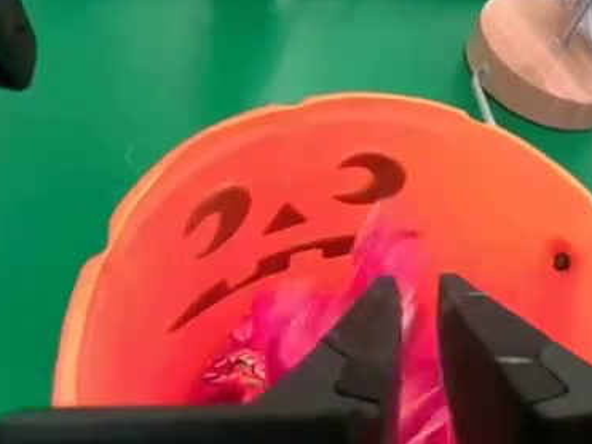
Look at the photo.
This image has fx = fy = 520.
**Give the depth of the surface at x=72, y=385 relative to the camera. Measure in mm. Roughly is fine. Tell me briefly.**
The camera is 128 mm from the surface at x=72, y=385.

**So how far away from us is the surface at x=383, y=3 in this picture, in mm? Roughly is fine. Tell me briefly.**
Roughly 443 mm from the viewpoint.

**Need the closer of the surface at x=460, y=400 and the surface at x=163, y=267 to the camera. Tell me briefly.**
the surface at x=460, y=400

